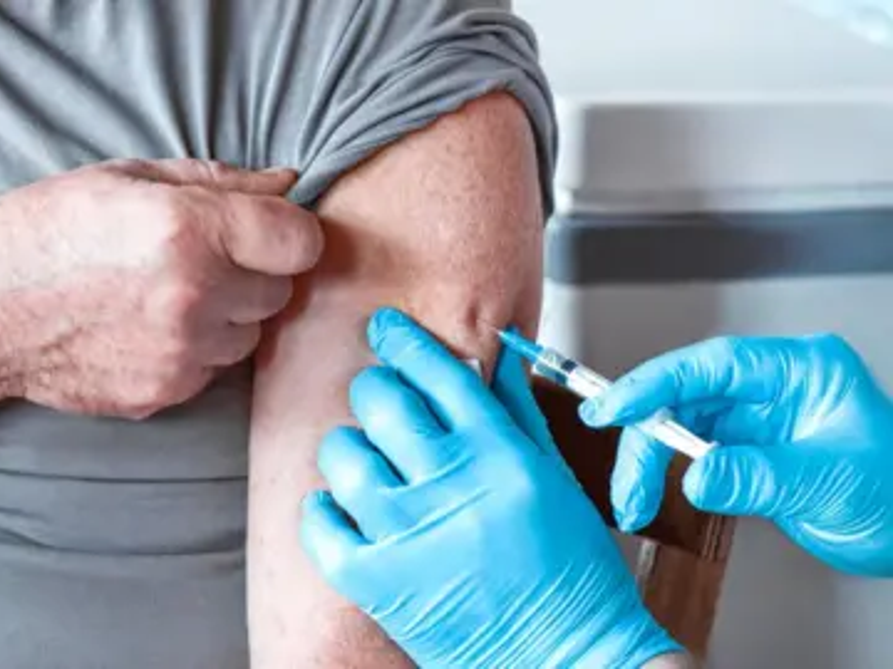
In camera coordinates, the syringe at (599, 385) has a depth of 69cm.
